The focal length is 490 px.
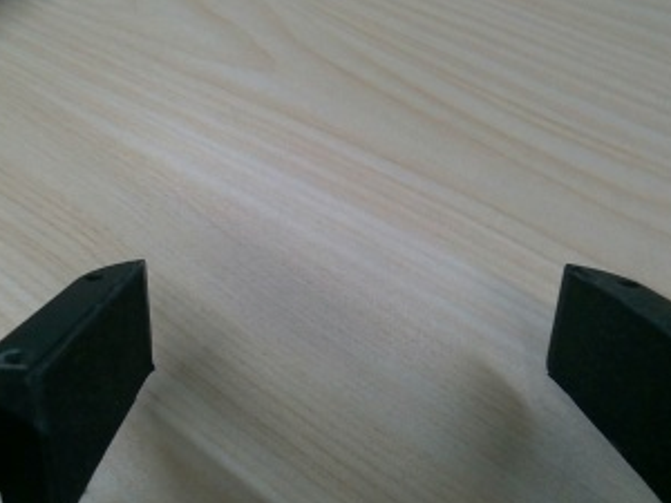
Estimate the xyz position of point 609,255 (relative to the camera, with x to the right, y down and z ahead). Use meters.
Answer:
(0.072, 0.001, 0.133)

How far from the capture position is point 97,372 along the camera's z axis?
0.220 feet

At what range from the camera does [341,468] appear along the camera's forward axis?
98 mm

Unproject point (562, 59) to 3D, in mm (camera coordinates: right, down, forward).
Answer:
(78, -66, 171)

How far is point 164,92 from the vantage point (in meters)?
0.145

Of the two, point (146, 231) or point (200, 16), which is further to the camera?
point (200, 16)

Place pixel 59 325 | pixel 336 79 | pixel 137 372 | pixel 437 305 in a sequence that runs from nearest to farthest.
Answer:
pixel 59 325, pixel 137 372, pixel 437 305, pixel 336 79

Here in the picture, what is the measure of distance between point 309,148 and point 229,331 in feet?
0.195

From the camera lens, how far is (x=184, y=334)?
0.108 metres

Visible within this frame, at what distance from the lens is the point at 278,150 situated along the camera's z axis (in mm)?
138

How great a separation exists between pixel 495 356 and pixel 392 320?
25 millimetres

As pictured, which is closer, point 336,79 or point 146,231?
point 146,231

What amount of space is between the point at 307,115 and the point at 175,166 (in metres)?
0.043

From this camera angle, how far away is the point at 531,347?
11.7cm

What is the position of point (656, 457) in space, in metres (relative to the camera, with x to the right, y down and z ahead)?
(0.045, 0.029, 0.072)

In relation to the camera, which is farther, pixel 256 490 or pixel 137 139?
pixel 137 139

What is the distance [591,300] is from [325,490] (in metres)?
0.060

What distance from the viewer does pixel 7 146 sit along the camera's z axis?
128 millimetres

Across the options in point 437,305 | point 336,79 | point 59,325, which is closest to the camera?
point 59,325

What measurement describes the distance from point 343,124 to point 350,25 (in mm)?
47

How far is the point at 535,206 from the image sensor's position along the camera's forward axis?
0.139 meters

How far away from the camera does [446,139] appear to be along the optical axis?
148 millimetres
